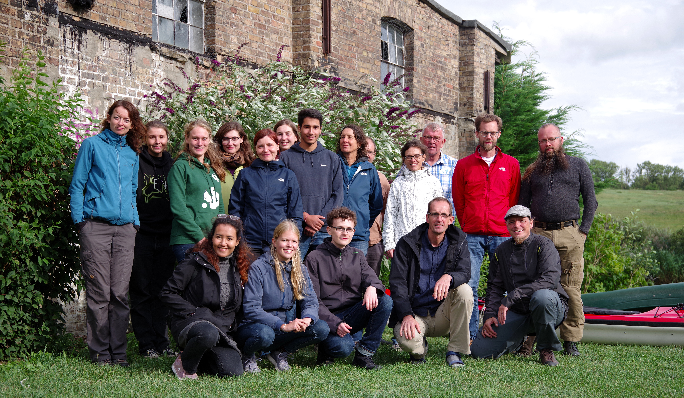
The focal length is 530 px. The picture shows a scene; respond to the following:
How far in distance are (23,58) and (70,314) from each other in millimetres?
2900

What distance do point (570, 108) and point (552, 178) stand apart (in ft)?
56.1

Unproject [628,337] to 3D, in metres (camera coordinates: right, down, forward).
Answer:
(2.91, 1.41, 5.39)

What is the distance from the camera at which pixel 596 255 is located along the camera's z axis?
10281mm

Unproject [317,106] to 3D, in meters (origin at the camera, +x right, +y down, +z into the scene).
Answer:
(-0.33, -1.25, 7.11)

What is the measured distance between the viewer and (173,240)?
439 cm

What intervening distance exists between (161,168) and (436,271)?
2601mm

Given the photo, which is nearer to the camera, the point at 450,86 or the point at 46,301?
the point at 46,301

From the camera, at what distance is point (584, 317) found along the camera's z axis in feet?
17.3

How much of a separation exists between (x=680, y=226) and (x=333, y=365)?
25.6 m

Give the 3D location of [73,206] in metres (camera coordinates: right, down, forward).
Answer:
(-2.01, 0.06, 3.97)

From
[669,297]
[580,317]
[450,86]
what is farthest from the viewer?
[450,86]

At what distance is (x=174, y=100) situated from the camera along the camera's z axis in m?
7.08

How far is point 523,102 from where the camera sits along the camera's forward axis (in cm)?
1966

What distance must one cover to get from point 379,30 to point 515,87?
9801mm

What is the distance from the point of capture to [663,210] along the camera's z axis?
30.7 m

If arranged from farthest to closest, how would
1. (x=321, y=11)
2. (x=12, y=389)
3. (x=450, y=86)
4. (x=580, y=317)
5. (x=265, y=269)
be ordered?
(x=450, y=86), (x=321, y=11), (x=580, y=317), (x=265, y=269), (x=12, y=389)

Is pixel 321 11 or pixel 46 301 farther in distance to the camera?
pixel 321 11

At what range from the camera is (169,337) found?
541 centimetres

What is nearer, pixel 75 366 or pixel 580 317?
pixel 75 366

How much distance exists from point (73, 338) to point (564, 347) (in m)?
4.49

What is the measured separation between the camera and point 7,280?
3938 mm

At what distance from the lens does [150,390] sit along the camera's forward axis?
340 centimetres
